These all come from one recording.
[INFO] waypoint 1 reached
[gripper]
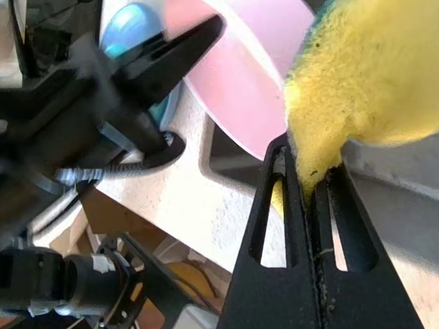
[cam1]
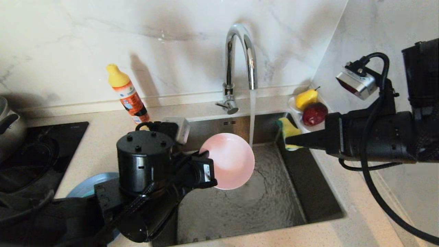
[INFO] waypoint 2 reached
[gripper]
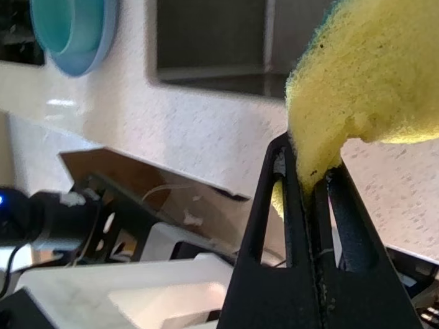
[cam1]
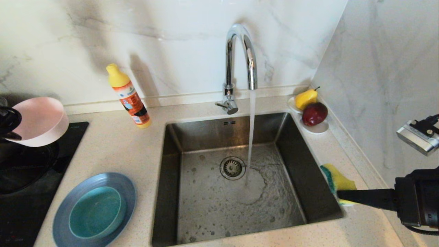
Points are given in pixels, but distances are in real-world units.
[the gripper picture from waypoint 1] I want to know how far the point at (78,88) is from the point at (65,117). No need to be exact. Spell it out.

two centimetres

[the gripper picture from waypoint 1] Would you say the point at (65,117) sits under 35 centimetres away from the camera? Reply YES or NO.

YES

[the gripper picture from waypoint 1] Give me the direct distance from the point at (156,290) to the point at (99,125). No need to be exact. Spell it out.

forty centimetres

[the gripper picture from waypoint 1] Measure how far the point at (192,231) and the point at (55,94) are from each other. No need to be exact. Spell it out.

thirty centimetres

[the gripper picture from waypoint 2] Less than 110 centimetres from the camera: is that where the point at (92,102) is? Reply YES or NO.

YES

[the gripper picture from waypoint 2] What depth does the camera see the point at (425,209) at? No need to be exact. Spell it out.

twenty-eight centimetres

